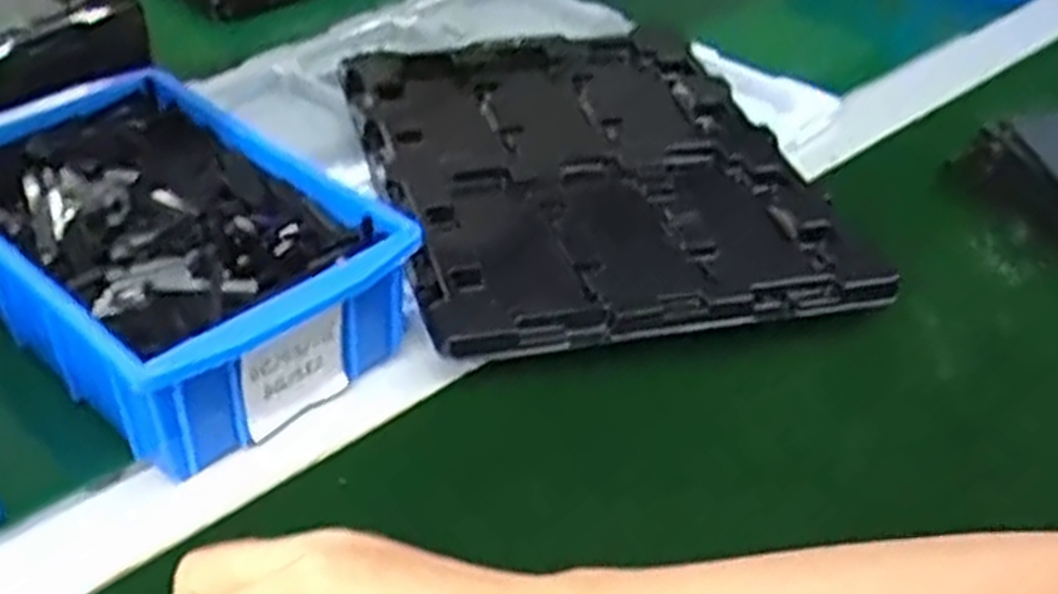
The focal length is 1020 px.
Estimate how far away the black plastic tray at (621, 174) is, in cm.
55.1
